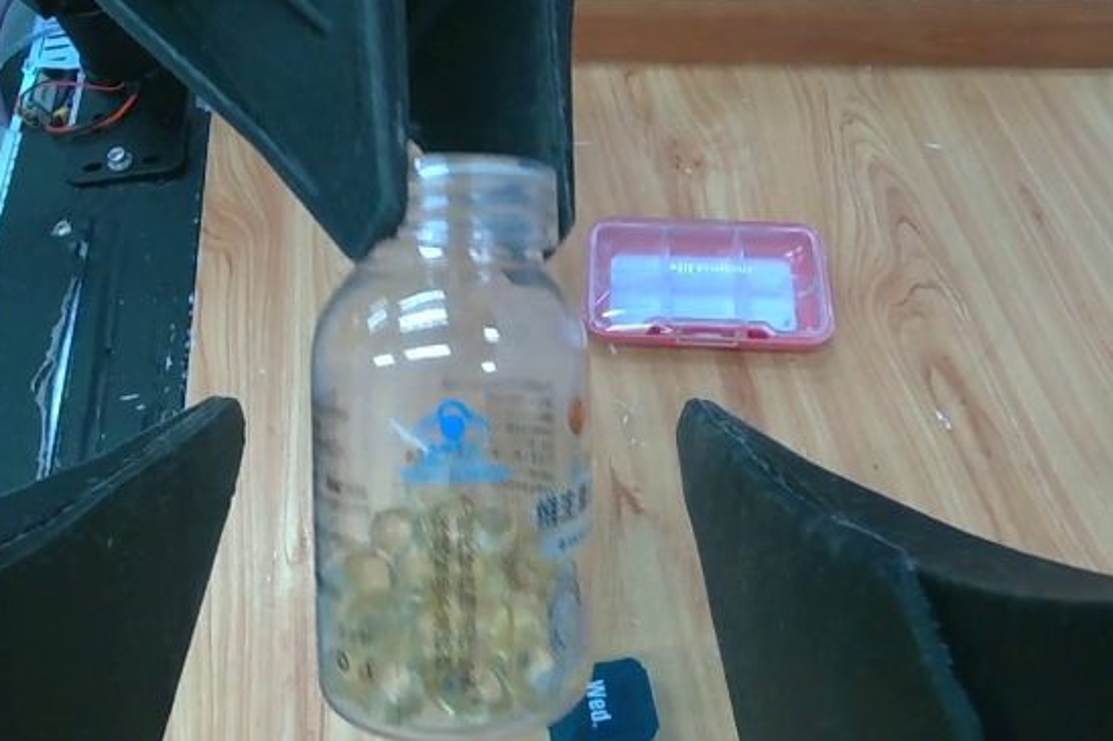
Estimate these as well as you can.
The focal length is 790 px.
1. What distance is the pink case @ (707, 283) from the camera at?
38 centimetres.
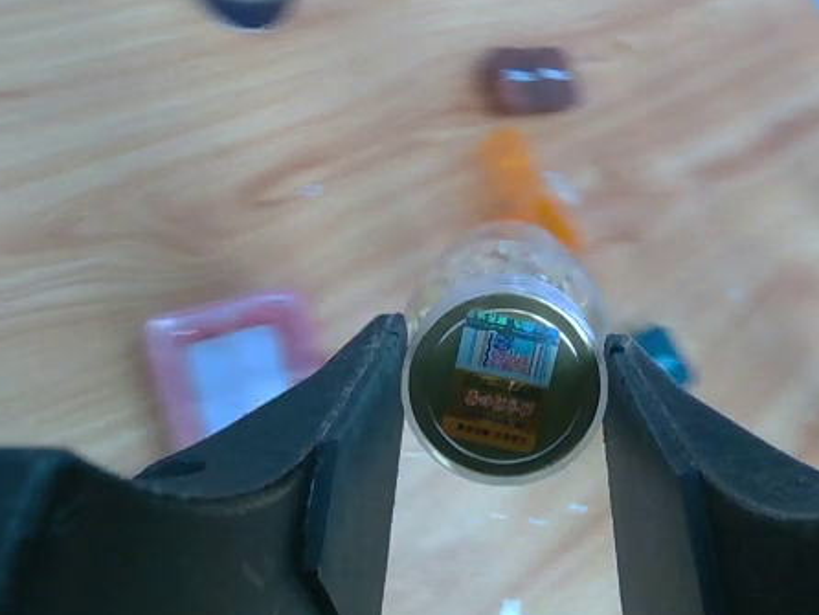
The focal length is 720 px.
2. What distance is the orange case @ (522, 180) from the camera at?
40 centimetres.
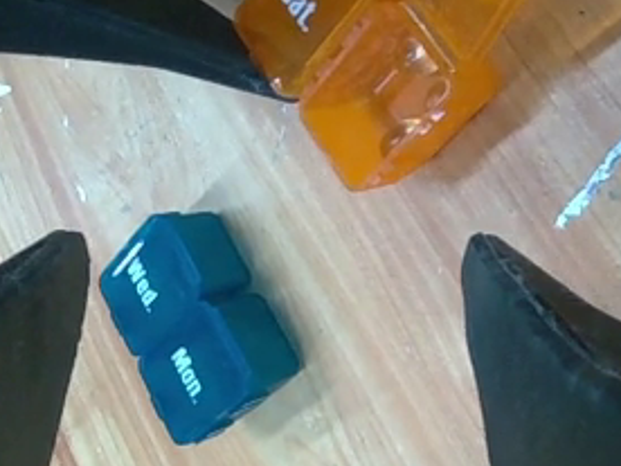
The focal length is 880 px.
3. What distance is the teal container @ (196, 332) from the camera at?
24 centimetres.
